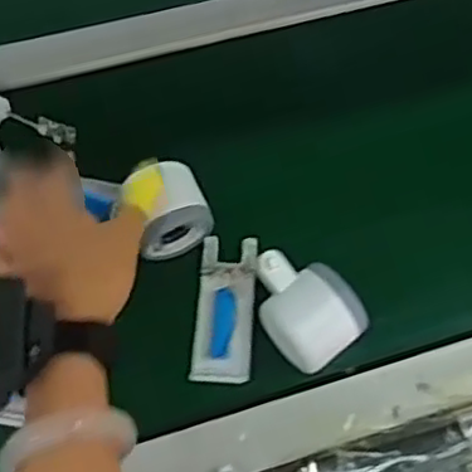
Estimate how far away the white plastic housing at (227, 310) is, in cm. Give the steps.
Endpoints: (216, 236), (206, 383)
Real size ~ 10.8 cm
Size in pixels = sqrt((216 - 206)**2 + (383 - 236)**2) = 147 px
Focal length ~ 750 px
Depth = focal length * real size / size in pixels = 750 * 10.8 / 147 = 55.1 cm
